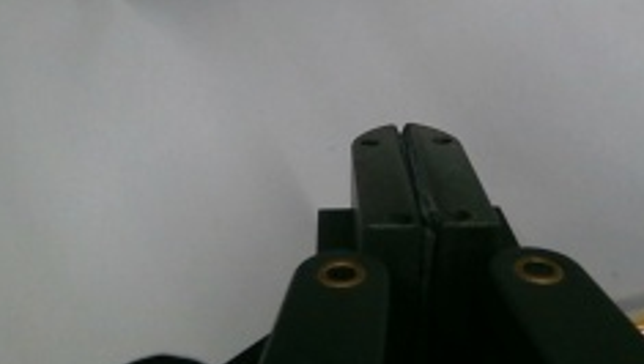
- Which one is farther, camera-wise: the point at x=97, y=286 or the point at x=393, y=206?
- The point at x=97, y=286
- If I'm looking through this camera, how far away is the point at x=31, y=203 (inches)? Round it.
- 6 in
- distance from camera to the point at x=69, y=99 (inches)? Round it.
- 6 in
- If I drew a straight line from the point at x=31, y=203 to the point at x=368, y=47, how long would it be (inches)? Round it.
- 4 in
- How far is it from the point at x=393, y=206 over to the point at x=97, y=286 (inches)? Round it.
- 3 in
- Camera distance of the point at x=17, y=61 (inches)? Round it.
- 6 in
